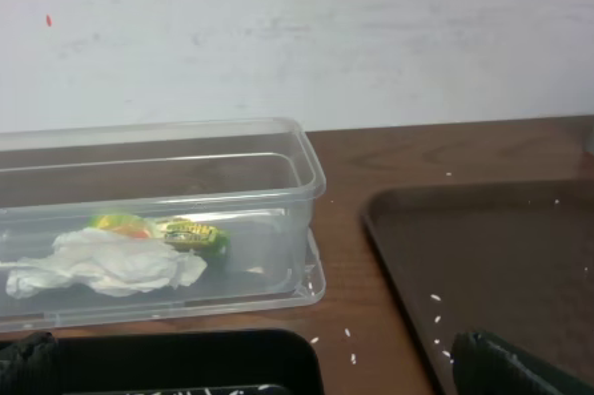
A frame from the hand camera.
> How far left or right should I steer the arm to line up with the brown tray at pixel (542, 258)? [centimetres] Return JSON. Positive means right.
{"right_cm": 24.4}
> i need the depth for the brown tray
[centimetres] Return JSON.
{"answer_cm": 36.2}
